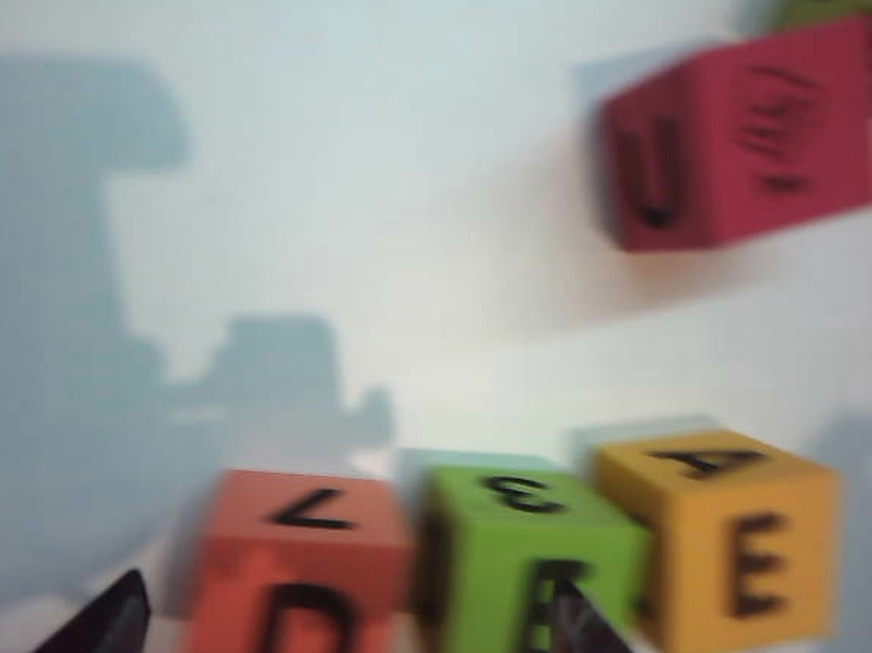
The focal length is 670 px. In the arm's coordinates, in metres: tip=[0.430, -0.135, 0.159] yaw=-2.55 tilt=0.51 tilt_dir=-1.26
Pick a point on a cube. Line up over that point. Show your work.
Cube: pixel (739, 511)
Going straight down, the gripper lands at: (325, 441)
Offset right in the picture ≈ 0.111 m
Offset up in the picture ≈ -0.011 m
Picture right, in the arm's axes = (cos(yaw), sin(yaw)) = (cos(-2.55), sin(-2.55)) = (-0.830, -0.558)
Picture up, in the arm's axes = (-sin(yaw), cos(yaw)) = (0.558, -0.830)
Move = offset right · picture right + offset up · picture up = 0.111 · (-0.830, -0.558) + (-0.011) · (0.558, -0.830) = (-0.098, -0.053) m
New position = tip + move = (0.430, -0.135) + (-0.098, -0.053) = (0.332, -0.188) m
Length of the move = √((-0.098)² + (-0.053)²) = 0.111 m
Lined up before moving (within 0.02 m)? 0.111 ≥ 0.02, so no
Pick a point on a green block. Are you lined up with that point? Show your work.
Green block: pixel (509, 531)
Going straight down, the gripper lands at: (325, 441)
Offset right in the picture ≈ 0.046 m
Offset up in the picture ≈ -0.014 m
Picture right, in the arm's axes = (cos(yaw), sin(yaw)) = (cos(-2.55), sin(-2.55)) = (-0.830, -0.558)
Picture up, in the arm's axes = (-sin(yaw), cos(yaw)) = (0.558, -0.830)
Move = offset right · picture right + offset up · picture up = 0.046 · (-0.830, -0.558) + (-0.014) · (0.558, -0.830) = (-0.046, -0.014) m
New position = tip + move = (0.430, -0.135) + (-0.046, -0.014) = (0.384, -0.149) m
Length of the move = √((-0.046)² + (-0.014)²) = 0.048 m
Lined up (within 0.02 m)? 0.048 ≥ 0.02, so no
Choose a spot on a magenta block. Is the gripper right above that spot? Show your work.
Magenta block: pixel (742, 142)
Going straight down, the gripper lands at: (325, 441)
Offset right in the picture ≈ 0.101 m
Offset up in the picture ≈ 0.086 m
Picture right, in the arm's axes = (cos(yaw), sin(yaw)) = (cos(-2.55), sin(-2.55)) = (-0.830, -0.558)
Picture up, in the arm's axes = (-sin(yaw), cos(yaw)) = (0.558, -0.830)
Move = offset right · picture right + offset up · picture up = 0.101 · (-0.830, -0.558) + 0.086 · (0.558, -0.830) = (-0.036, -0.128) m
New position = tip + move = (0.430, -0.135) + (-0.036, -0.128) = (0.394, -0.263) m
Length of the move = √((-0.036)² + (-0.128)²) = 0.133 m
Lined up (within 0.02 m)? 0.133 ≥ 0.02, so no
